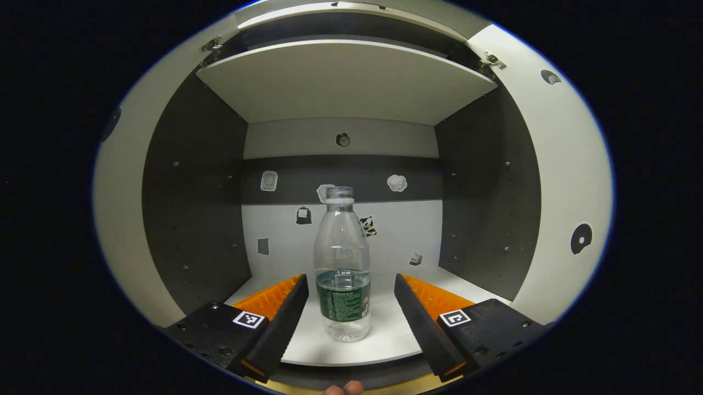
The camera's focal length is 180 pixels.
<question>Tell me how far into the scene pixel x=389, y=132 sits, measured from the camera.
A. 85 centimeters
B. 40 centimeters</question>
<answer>B. 40 centimeters</answer>
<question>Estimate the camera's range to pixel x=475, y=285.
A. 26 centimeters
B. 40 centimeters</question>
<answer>A. 26 centimeters</answer>
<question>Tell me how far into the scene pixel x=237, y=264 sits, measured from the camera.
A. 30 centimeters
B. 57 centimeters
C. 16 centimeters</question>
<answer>A. 30 centimeters</answer>
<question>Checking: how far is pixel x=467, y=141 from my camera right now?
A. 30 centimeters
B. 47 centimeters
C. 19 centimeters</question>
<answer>A. 30 centimeters</answer>
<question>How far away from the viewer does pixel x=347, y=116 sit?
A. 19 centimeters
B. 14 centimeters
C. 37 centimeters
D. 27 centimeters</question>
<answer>C. 37 centimeters</answer>
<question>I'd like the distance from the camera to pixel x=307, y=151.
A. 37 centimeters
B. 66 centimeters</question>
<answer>A. 37 centimeters</answer>
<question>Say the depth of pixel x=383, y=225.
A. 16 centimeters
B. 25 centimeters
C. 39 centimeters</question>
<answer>C. 39 centimeters</answer>
